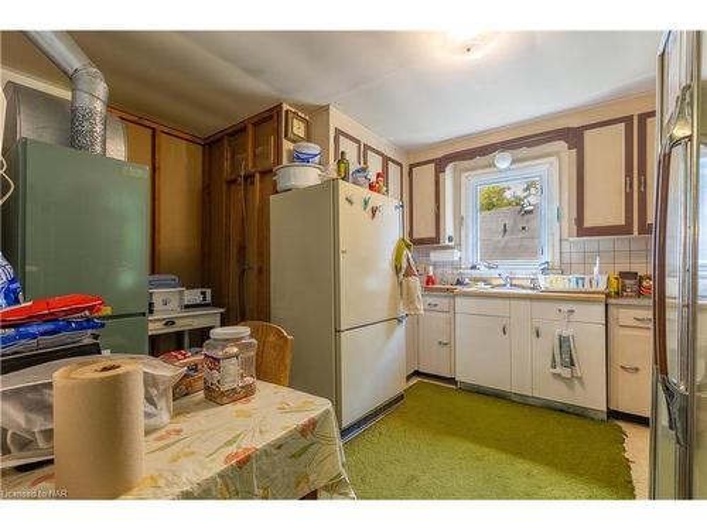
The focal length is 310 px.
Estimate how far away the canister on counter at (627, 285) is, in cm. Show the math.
Endpoints: (629, 271), (629, 297)
Real span ≈ 19.6 cm
Apparent span = 297 − 271 = 26 px
Depth = focal length × real span ÷ apparent span = 310 × 19.6 ÷ 26 = 233.7 cm
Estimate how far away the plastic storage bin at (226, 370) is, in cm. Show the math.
Endpoints: (230, 325), (230, 403)
Real span ≈ 21.8 cm
Apparent span = 403 − 325 = 78 px
Depth = focal length × real span ÷ apparent span = 310 × 21.8 ÷ 78 = 86.6 cm
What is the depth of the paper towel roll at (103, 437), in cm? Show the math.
Endpoints: (97, 360), (101, 499)
Real span ≈ 21.6 cm
Apparent span = √((101 − 97)² + (499 − 360)²) = 139 px
Depth = focal length × real span ÷ apparent span = 310 × 21.6 ÷ 139 = 48.2 cm
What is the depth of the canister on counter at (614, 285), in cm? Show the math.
Endpoints: (613, 274), (613, 297)
Real span ≈ 17.0 cm
Apparent span = 297 − 274 = 23 px
Depth = focal length × real span ÷ apparent span = 310 × 17.0 ÷ 23 = 229.1 cm
